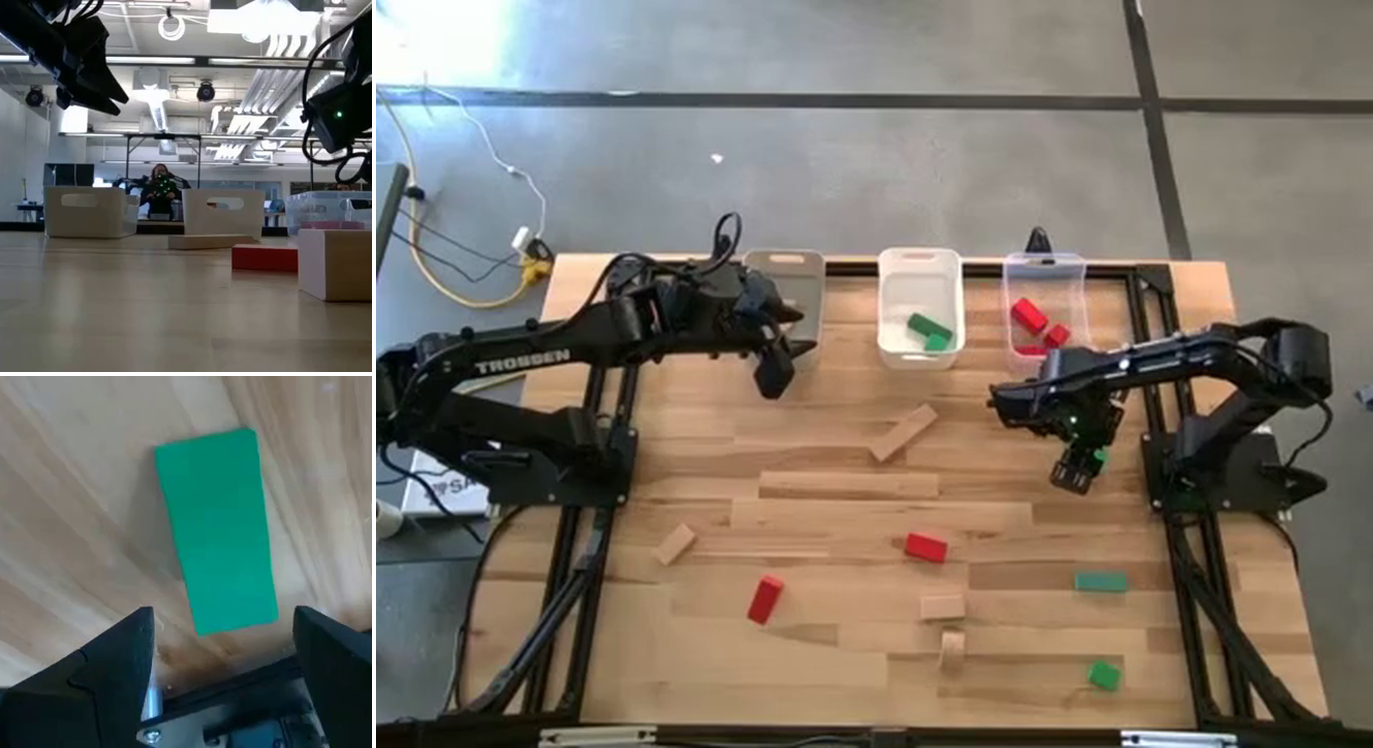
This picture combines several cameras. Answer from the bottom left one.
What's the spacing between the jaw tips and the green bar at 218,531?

3 cm

